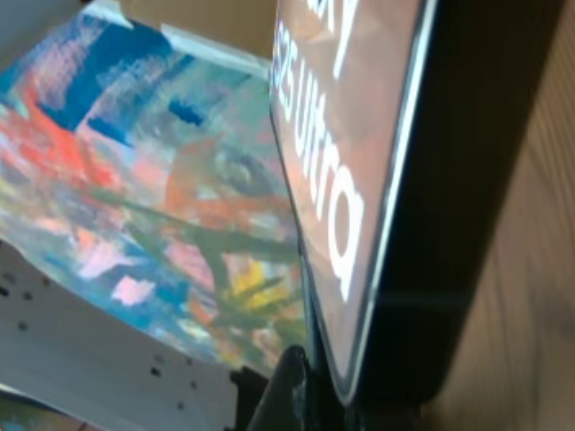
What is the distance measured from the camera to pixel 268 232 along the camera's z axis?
1.140 meters

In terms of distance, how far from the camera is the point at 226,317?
1437mm

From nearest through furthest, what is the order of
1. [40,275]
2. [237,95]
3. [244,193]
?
[40,275], [237,95], [244,193]

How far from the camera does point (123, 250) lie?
1.249 meters

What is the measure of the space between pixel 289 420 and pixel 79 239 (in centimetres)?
125.6

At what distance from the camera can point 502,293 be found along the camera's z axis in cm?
37.0

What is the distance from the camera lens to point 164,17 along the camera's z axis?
76.7cm

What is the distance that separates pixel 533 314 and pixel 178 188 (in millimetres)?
829

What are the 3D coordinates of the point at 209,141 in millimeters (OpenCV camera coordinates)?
(-138, -134, 956)

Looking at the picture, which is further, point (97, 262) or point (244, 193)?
point (97, 262)

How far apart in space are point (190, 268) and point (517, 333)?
101.0cm

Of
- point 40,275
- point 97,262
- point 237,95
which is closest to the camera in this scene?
point 40,275

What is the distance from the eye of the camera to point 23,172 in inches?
42.58

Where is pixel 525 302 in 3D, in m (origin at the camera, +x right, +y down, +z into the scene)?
(0.156, 0.057, 0.344)

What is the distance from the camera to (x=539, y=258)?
340mm

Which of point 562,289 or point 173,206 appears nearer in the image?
point 562,289

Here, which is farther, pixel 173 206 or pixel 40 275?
pixel 173 206

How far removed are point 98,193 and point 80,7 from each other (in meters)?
0.954

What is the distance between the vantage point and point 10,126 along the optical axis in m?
0.989

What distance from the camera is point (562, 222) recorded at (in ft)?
1.077

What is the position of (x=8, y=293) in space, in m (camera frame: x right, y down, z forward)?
(-0.159, 0.044, 0.313)

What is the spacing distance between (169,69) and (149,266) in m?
0.586

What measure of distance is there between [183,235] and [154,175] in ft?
0.621
